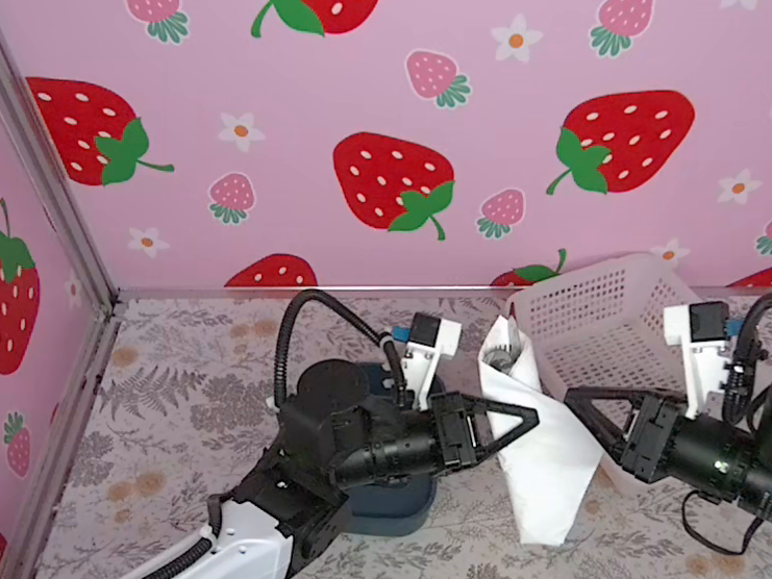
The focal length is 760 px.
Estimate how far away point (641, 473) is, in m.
0.581
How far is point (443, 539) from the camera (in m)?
0.968
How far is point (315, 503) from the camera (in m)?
0.613
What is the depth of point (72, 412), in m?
1.146
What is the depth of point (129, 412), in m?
1.097
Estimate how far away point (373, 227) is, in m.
1.185
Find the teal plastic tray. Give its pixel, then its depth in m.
(394, 507), 0.921 m
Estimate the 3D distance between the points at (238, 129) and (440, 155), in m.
0.285
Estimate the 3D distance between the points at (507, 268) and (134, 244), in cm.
60.0
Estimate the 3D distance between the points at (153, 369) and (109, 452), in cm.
15.1
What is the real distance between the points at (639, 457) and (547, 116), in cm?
61.5
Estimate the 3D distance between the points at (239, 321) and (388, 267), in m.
0.256
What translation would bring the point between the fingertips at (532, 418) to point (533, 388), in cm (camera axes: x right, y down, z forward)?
0.0, -2.7, -0.5
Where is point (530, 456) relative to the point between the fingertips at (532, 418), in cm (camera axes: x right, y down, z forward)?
-0.3, 3.5, -1.0
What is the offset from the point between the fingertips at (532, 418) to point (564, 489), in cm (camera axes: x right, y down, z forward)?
2.6, 6.4, -1.8
